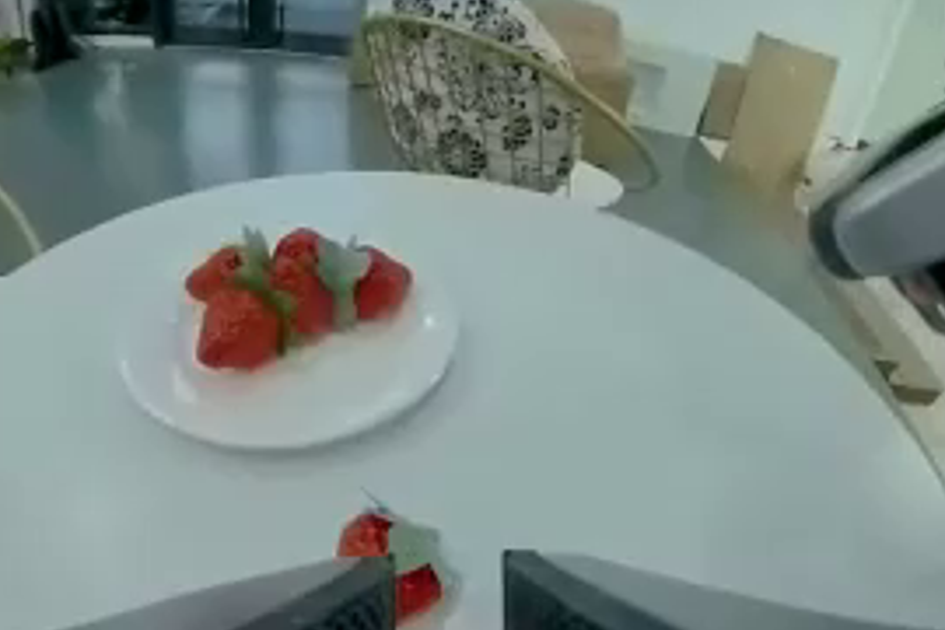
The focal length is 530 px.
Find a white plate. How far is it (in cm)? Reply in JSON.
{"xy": [166, 397], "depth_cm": 19.3}
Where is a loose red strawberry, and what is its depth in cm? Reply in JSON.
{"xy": [390, 540], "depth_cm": 15.4}
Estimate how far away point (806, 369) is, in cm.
27.2
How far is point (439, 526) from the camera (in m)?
0.17
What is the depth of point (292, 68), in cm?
317.6
